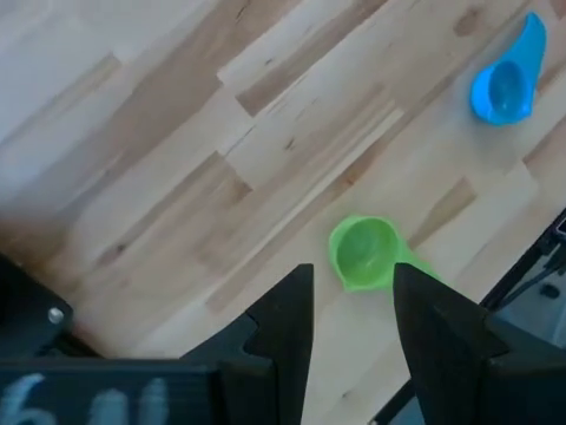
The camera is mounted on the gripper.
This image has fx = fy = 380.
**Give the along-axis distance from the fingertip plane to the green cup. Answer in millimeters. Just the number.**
235

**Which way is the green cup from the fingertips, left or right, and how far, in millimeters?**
right by 33

